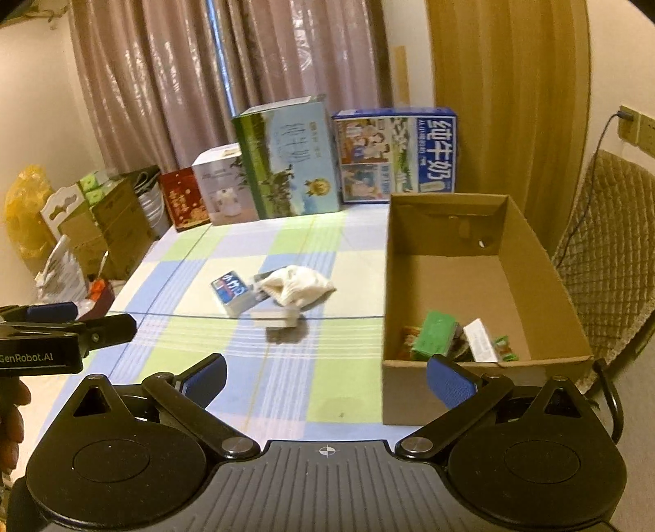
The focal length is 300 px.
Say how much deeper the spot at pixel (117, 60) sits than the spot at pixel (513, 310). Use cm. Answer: 68.8 centimetres
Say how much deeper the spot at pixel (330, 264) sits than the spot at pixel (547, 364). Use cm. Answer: 36.7 centimetres
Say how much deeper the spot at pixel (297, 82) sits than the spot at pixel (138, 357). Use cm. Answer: 81.3 centimetres
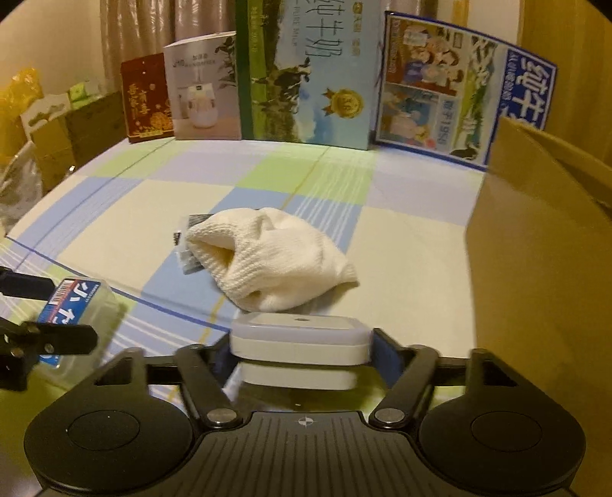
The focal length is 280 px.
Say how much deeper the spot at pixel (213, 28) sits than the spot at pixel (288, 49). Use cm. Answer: 65.7 centimetres
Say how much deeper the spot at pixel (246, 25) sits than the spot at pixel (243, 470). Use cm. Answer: 25.3 centimetres
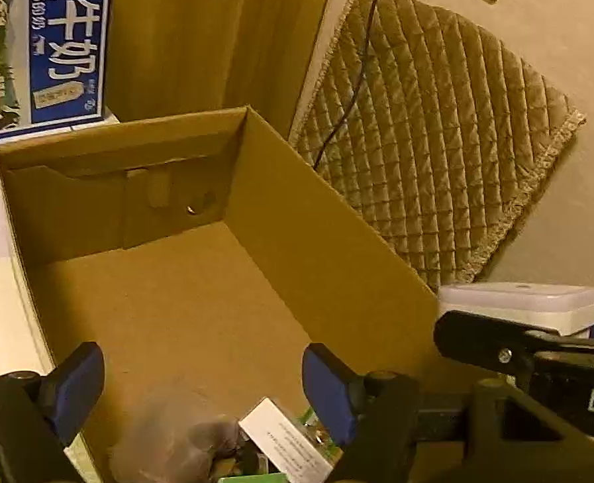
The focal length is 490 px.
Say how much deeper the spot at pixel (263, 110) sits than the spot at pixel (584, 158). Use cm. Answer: 31.5 centimetres
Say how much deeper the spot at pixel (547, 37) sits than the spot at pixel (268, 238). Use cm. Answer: 17.0 centimetres
